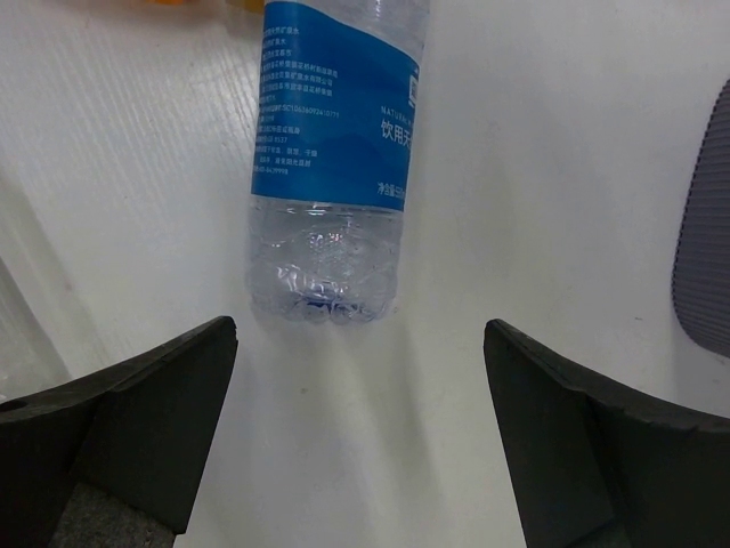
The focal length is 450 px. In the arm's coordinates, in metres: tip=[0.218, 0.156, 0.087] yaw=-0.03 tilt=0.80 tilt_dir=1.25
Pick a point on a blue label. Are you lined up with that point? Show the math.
Blue label: at (338, 88)
Where the gripper would land if lowered vertically: (344, 315)
Offset right in the image: about -0.002 m
Offset up in the image: about 0.081 m
Image right, in the arm's axes = (cos(yaw), sin(yaw)) = (cos(-0.03), sin(-0.03)) = (1.000, -0.030)
Image up, in the arm's axes = (-sin(yaw), cos(yaw)) = (0.030, 1.000)
Move = offset right * image right + offset up * image up = -0.002 * (1.000, -0.030) + 0.081 * (0.030, 1.000) = (0.000, 0.081) m
New position = tip + move = (0.218, 0.156) + (0.000, 0.081) = (0.218, 0.237) m
Distance to move = sqrt(0.000^2 + 0.081^2) = 0.081 m
Lined up (within 0.02 m)? 0.081 >= 0.02, so no
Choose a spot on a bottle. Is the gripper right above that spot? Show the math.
Bottle: at (340, 59)
Where the gripper would land if lowered vertically: (344, 315)
Offset right in the image: about -0.002 m
Offset up in the image: about 0.091 m
Image right, in the arm's axes = (cos(yaw), sin(yaw)) = (cos(-0.03), sin(-0.03)) = (1.000, -0.030)
Image up, in the arm's axes = (-sin(yaw), cos(yaw)) = (0.030, 1.000)
Move = offset right * image right + offset up * image up = -0.002 * (1.000, -0.030) + 0.091 * (0.030, 1.000) = (0.001, 0.091) m
New position = tip + move = (0.218, 0.156) + (0.001, 0.091) = (0.219, 0.247) m
Distance to move = sqrt(0.001^2 + 0.091^2) = 0.091 m
Lined up (within 0.02 m)? 0.091 >= 0.02, so no
